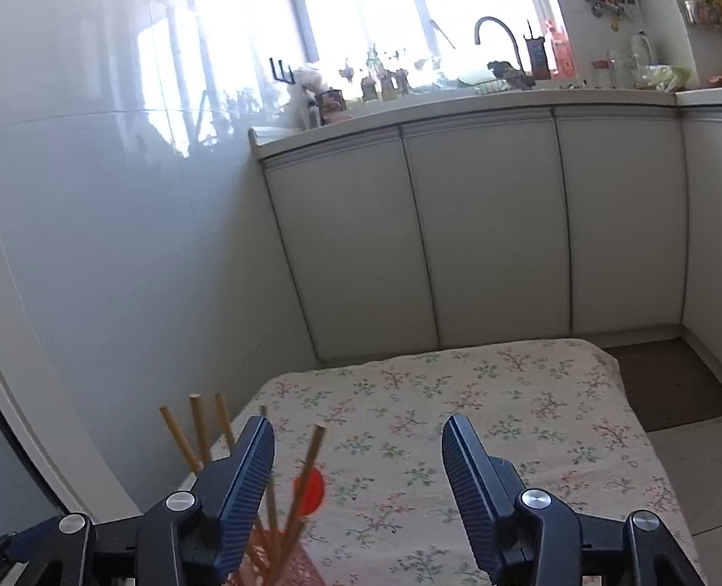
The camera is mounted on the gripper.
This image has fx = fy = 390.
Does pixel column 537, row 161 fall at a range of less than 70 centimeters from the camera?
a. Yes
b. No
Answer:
b.
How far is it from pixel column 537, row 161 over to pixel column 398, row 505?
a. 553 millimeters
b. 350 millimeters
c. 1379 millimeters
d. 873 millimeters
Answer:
d.
